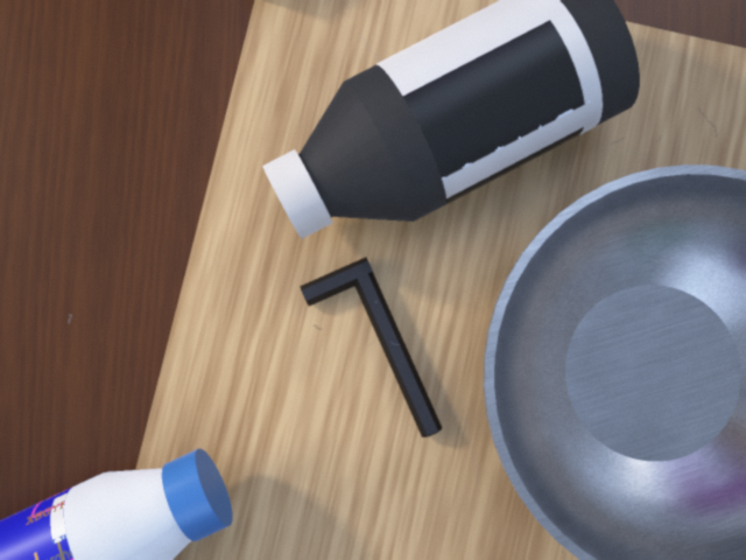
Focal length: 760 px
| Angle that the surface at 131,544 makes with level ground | 24 deg |
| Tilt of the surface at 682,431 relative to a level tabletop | 0 deg |
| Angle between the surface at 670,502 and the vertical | 55 deg |
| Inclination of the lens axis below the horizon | 86 deg |
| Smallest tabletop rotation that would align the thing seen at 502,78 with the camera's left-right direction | 28 deg |
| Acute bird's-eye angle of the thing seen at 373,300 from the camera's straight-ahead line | 21 deg |
